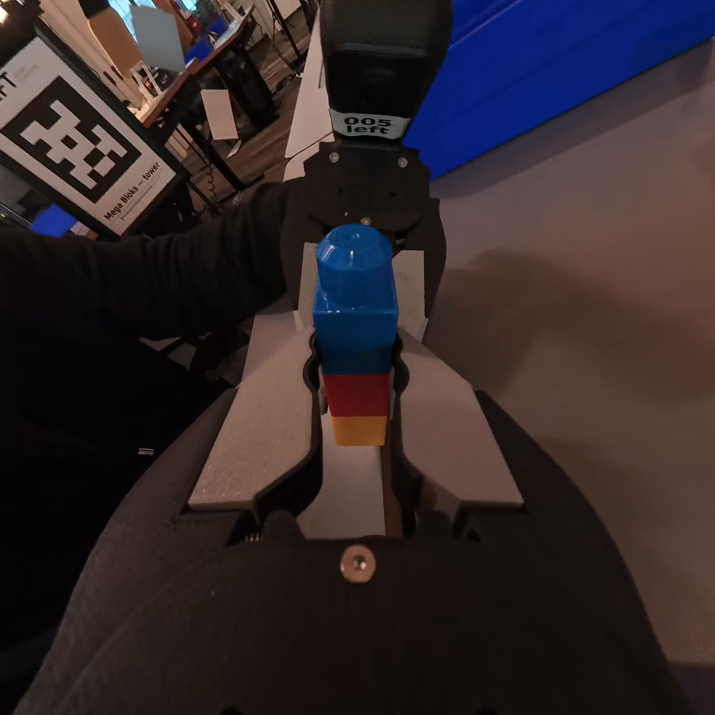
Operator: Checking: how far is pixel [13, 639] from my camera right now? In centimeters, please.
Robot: Its depth is about 26.8 centimeters.
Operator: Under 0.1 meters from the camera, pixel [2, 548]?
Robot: No.
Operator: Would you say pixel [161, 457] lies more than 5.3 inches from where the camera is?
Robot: No.
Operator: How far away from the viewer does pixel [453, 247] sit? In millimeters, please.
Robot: Looks like 275 millimeters.
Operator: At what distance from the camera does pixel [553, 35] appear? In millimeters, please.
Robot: 235 millimeters, roughly.
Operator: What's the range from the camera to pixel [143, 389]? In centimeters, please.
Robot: About 39.8 centimeters.
